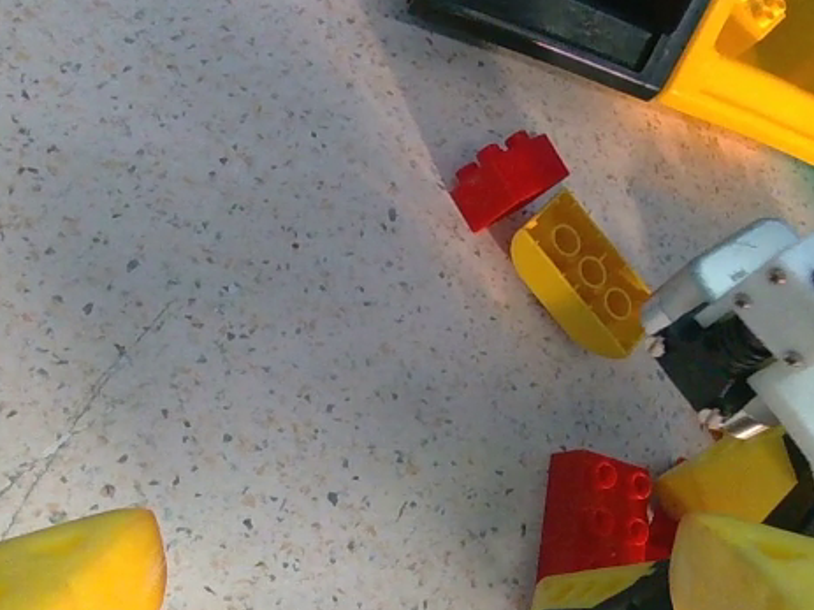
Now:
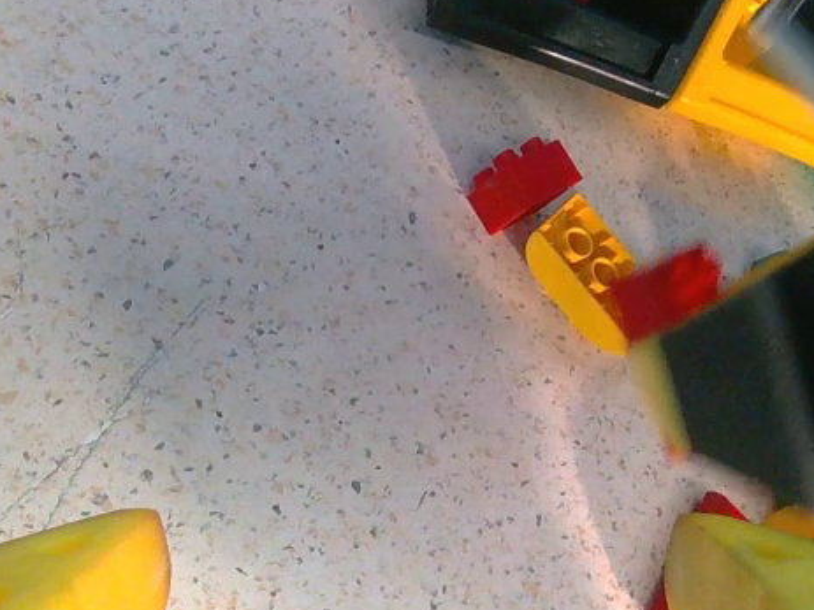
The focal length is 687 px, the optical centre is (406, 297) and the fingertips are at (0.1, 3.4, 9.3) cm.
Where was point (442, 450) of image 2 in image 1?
[423, 459]
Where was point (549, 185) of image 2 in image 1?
[535, 181]
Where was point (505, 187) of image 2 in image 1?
[489, 183]
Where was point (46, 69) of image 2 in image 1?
[0, 56]
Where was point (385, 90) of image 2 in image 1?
[365, 80]
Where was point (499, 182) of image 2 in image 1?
[483, 177]
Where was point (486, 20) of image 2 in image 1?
[469, 8]
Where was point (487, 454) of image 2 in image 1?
[470, 462]
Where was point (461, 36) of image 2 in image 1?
[444, 24]
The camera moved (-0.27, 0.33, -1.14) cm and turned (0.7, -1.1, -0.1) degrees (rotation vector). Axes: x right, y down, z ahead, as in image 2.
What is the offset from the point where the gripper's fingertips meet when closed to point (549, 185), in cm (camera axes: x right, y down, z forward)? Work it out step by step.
In image 1: (535, 181)
Lens distortion: small
Corrected for the turn = (535, 181) rotated by (-0.7, 1.1, 0.1) degrees = (549, 189)
Parallax in y = 189 - 185 = 4 px, too small to triangulate
Estimated depth ~ 26.5 cm
Right of the camera = (x - centre x) * depth / focal length = (549 - 406) * 26.5 / 687 = 5.5 cm
Down from the camera = (y - centre y) * depth / focal length = (185 - 297) * 26.5 / 687 = -4.3 cm
From the fingertips = (right, down, depth) - fingertips = (5.5, -4.3, 26.5) - (0.1, 3.4, 9.3) = (5.4, -7.7, 17.2) cm
Would closing now pinch that exact spot? no
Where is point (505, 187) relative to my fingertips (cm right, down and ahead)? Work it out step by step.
In image 1: (489, 183)
Lens distortion: small
Corrected for the turn = (489, 183) rotated by (-0.7, 1.1, 0.1) degrees = (502, 191)
Parallax in y = 191 - 187 = 4 px, too small to triangulate
Estimated depth ~ 26.5 cm
Right of the camera = (x - centre x) * depth / focal length = (505 - 406) * 26.5 / 687 = 3.8 cm
Down from the camera = (y - centre y) * depth / focal length = (187 - 297) * 26.5 / 687 = -4.2 cm
From the fingertips = (right, down, depth) - fingertips = (3.8, -4.2, 26.5) - (0.1, 3.4, 9.3) = (3.7, -7.6, 17.2) cm
Would closing now pinch that exact spot? no
